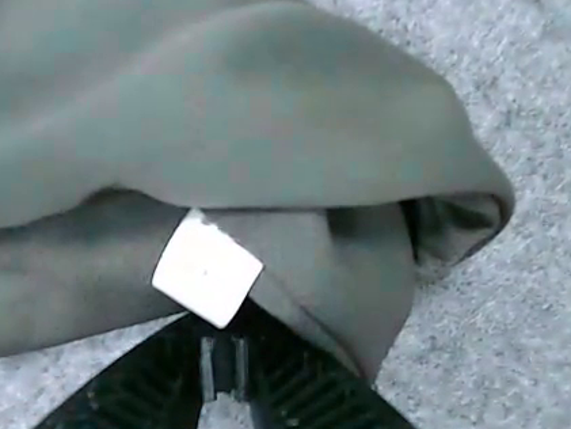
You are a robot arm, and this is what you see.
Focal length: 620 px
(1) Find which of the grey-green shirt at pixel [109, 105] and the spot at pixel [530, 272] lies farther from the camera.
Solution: I think the spot at pixel [530, 272].
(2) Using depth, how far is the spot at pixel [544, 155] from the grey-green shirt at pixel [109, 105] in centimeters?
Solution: I get 9.7 cm.
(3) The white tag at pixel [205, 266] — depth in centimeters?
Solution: It's 13.5 cm away.
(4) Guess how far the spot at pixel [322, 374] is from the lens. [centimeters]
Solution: Maybe 13.4 cm.
